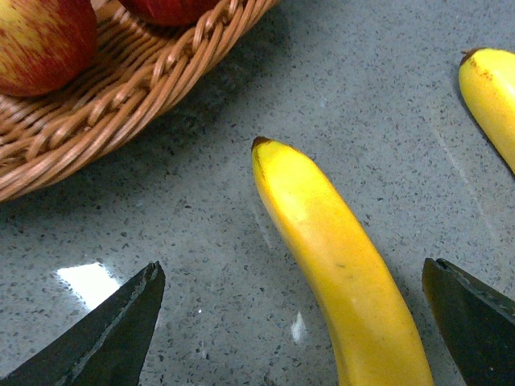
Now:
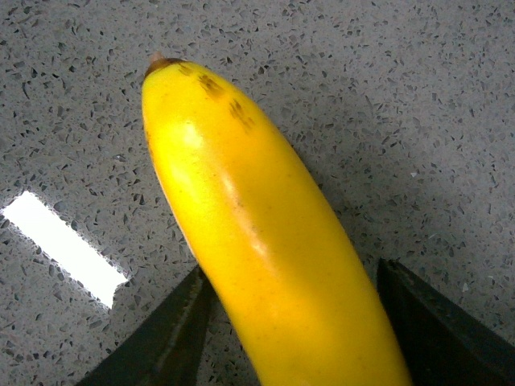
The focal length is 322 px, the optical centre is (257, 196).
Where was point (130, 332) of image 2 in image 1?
on the gripper
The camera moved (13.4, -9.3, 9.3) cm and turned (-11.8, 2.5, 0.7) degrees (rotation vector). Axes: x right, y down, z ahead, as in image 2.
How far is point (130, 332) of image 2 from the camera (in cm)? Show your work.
Same point in image 1: it moves with the camera, so can't triangulate
Estimated depth ≈ 6.7 cm
